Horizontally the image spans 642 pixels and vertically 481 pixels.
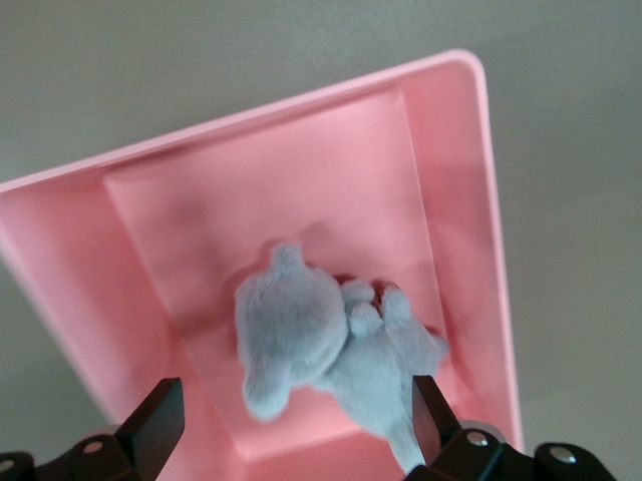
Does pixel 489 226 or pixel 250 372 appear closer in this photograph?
pixel 489 226

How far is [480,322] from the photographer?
259 mm

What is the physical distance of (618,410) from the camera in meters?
0.391

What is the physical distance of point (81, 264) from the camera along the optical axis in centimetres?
23.4

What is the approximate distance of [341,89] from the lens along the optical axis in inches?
6.97

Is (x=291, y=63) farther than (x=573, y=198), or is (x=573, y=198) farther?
(x=573, y=198)

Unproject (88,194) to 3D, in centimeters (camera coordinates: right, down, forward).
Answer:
(-15.5, -3.1, 25.4)

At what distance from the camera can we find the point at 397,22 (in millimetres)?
248

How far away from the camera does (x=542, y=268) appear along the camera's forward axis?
323 millimetres

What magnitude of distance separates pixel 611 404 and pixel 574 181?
24.8 cm

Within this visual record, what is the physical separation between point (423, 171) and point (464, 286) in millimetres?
83

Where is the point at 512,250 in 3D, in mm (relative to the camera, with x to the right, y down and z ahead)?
(153, 6, 314)

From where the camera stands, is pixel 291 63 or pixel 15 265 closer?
pixel 15 265

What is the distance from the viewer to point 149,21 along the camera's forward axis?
23.6 cm

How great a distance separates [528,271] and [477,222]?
0.142m

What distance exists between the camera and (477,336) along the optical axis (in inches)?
10.67

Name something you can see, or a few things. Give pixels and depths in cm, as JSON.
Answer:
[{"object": "toy", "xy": [322, 345], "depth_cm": 26.1}]

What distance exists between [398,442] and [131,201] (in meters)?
0.258
